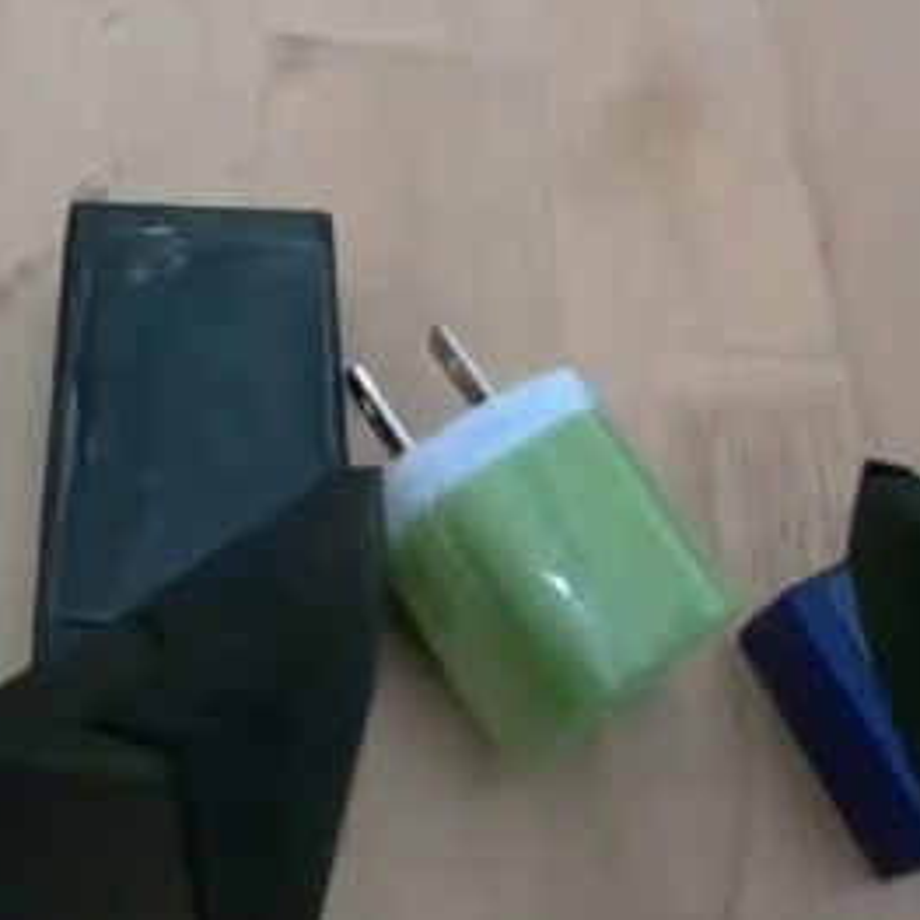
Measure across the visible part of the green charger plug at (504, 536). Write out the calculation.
Real span ≈ 3.3 cm
Endpoints: (402, 605), (632, 451)
Span in the image = √((632 - 402)² + (605 - 451)²) = 277 px
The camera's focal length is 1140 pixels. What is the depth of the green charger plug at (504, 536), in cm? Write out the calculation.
Depth = focal length · real span / span in the image = 1140 · 3.3 / 277 = 13.6 cm
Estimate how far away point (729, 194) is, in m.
0.193
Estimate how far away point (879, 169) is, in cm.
20.5
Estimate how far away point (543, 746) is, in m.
0.126
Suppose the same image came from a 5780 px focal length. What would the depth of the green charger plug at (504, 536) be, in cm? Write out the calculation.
Depth = focal length · real span / span in the image = 5780 · 3.3 / 277 = 68.9 cm
